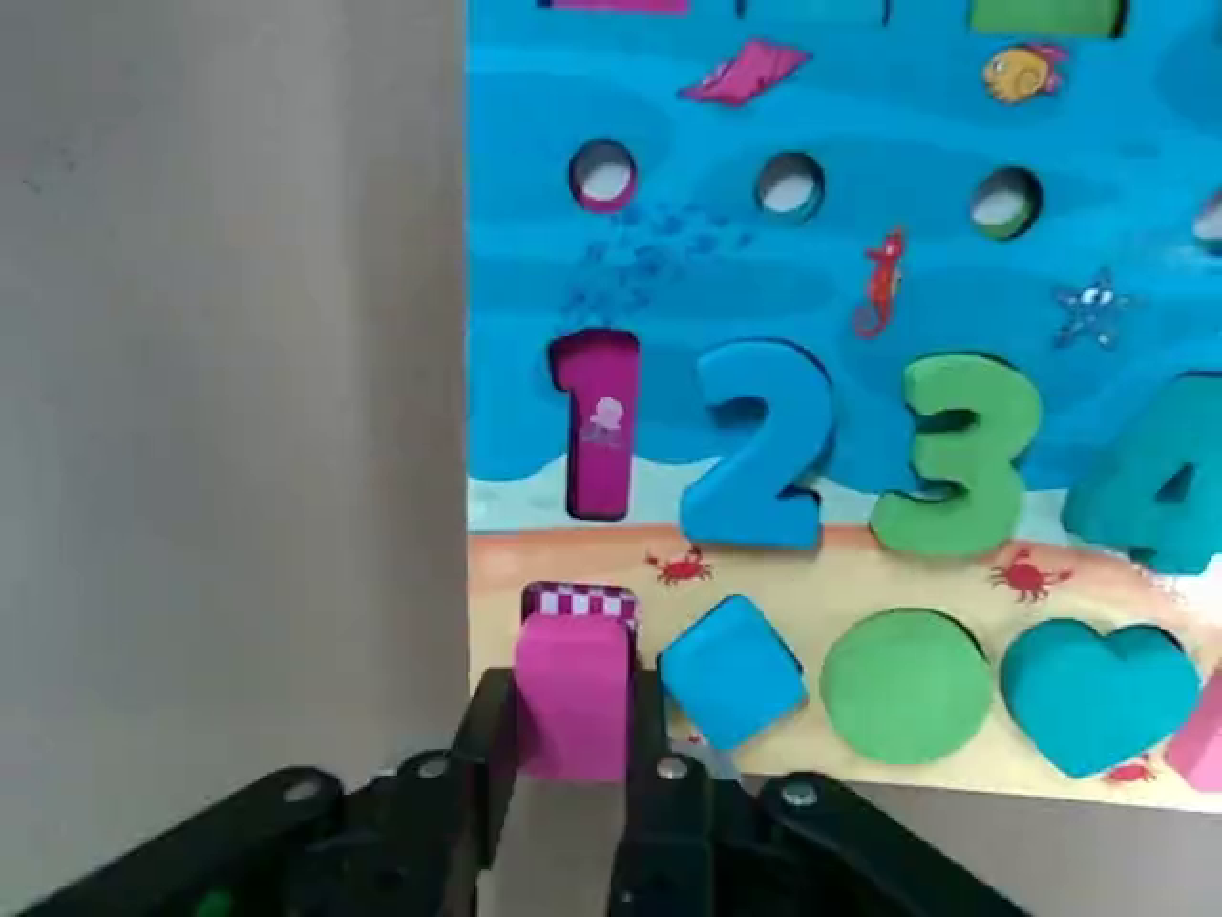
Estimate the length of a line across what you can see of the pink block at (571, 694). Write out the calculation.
Actual size ≈ 3.3 cm
Edges: (568, 780), (574, 618)
Apparent size = √((574 − 568)² + (780 − 618)²) = 162 px
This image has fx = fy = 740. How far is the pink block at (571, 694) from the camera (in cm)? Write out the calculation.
Depth = focal length × actual size ÷ apparent size = 740 × 3.3 ÷ 162 = 15.1 cm
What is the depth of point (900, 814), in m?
0.168
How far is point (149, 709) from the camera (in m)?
0.174
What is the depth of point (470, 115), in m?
0.122
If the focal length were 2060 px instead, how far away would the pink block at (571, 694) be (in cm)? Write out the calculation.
Depth = focal length × actual size ÷ apparent size = 2060 × 3.3 ÷ 162 = 42.0 cm
